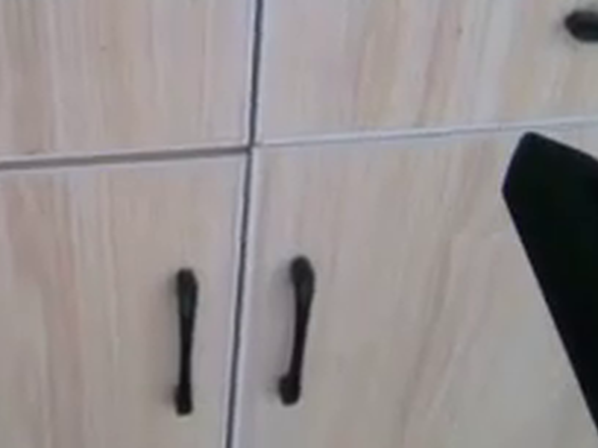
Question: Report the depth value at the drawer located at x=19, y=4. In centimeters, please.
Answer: 44.5

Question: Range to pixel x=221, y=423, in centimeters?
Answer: 69.9

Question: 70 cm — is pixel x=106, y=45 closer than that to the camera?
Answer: Yes

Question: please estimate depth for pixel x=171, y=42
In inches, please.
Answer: 19.1

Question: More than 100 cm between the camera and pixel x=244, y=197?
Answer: No

